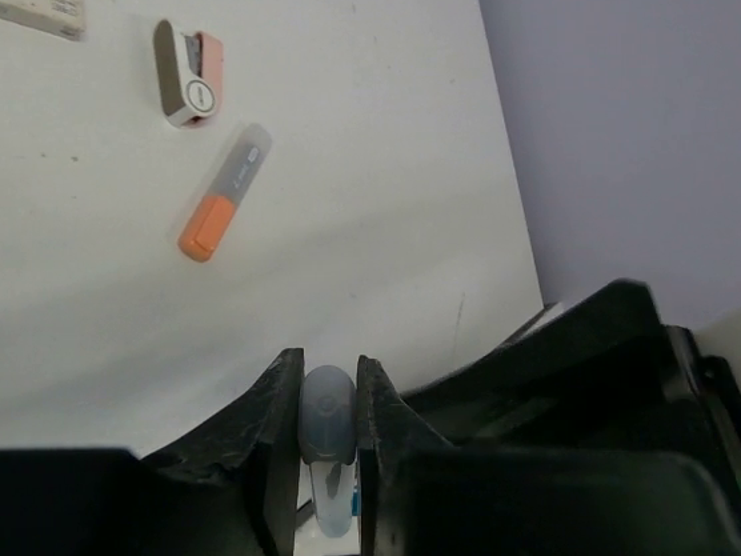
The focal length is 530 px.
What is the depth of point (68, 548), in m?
0.03
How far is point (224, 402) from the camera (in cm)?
36.4
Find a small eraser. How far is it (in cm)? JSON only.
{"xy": [51, 8], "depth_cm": 28.5}
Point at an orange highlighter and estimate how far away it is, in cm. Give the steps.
Location: (205, 230)
Edge pixels: (211, 184), (241, 200)
Apparent size = √((241 − 211)² + (200 − 184)²) = 34 px
Actual size ≈ 2.4 cm
Distance = focal length × actual size ÷ apparent size = 530 × 2.4 ÷ 34 = 37.4 cm
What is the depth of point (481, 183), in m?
0.67
